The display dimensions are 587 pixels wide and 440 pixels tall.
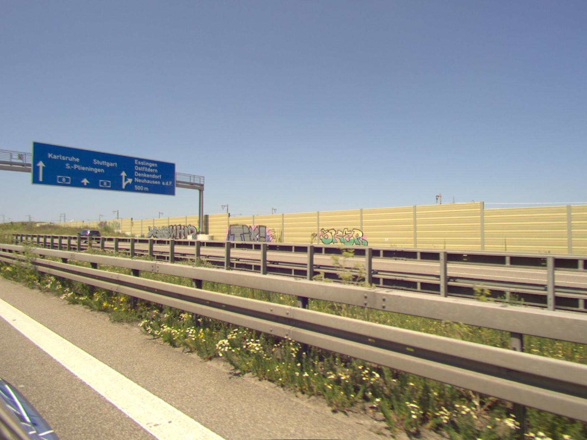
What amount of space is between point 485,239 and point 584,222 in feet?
18.5

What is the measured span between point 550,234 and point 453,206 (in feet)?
20.6

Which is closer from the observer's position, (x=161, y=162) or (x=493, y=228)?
(x=493, y=228)

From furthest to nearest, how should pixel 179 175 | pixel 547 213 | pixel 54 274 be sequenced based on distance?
pixel 179 175 > pixel 547 213 > pixel 54 274

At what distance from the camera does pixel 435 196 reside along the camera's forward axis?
4471cm

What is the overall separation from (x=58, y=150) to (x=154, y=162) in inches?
379

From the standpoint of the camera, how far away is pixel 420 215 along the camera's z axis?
28231 millimetres

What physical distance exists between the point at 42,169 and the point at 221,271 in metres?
31.5

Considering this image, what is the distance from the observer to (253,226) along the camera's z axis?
139 ft

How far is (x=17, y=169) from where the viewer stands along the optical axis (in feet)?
113

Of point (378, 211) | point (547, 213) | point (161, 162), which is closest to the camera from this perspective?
point (547, 213)

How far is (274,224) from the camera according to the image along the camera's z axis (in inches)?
1567

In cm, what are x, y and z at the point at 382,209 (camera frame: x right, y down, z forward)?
(751, -86, 3055)

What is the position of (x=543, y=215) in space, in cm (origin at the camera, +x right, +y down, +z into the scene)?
(1587, -29, 2263)

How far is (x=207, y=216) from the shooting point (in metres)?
49.2

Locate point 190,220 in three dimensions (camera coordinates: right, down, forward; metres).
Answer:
(-14.46, 0.02, 52.20)

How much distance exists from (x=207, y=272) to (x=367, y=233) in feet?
68.8

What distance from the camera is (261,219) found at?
41.6m

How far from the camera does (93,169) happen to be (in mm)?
38846

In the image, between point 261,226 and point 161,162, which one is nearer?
point 261,226

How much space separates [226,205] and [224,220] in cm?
3096

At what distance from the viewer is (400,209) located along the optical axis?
29457 millimetres
